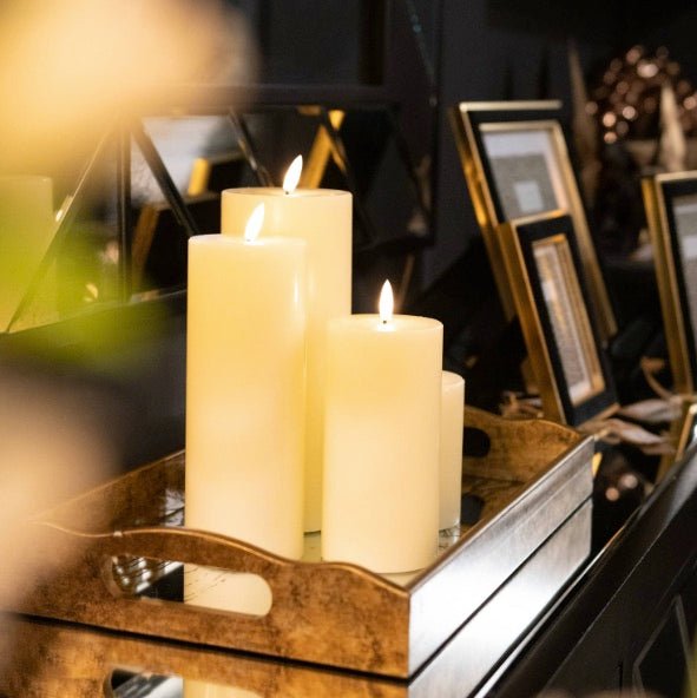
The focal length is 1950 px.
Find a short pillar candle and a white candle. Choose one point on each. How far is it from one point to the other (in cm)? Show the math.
Short pillar candle: at (381, 441), depth ≈ 119.7 cm
White candle: at (323, 292), depth ≈ 128.7 cm
Difference across the image ≈ 10.0 cm
Depth difference = 128.7 − 119.7 = 9.0 cm
Straight-line distance = √(difference across the image² + depth difference²) = √(10.0² + 9.0²) = 13.5 cm
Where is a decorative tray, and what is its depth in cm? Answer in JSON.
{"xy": [310, 592], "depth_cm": 112.8}
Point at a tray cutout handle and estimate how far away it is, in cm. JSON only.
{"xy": [186, 584], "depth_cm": 123.7}
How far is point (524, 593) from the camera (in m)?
1.30
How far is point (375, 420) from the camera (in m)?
1.19
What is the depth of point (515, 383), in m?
1.92
